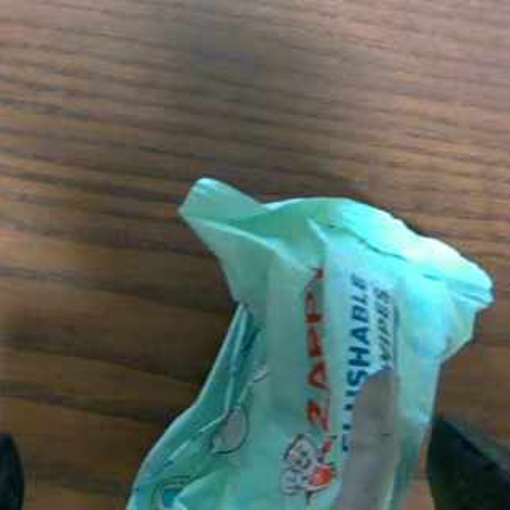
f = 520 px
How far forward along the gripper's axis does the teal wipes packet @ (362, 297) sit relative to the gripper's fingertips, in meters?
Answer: 0.013 m
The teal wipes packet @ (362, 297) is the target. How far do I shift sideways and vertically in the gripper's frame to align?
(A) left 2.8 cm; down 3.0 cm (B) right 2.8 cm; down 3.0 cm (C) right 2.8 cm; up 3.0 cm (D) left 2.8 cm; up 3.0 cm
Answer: (C)
